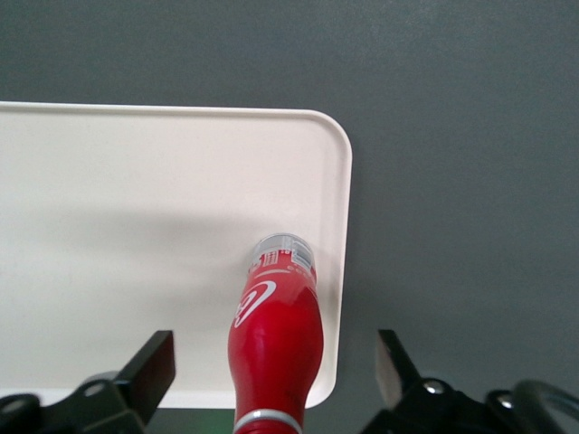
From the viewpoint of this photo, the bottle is 0.150 meters away.
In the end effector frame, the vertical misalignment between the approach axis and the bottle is 0.007 meters up.
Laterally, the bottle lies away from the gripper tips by 0.002 meters right.
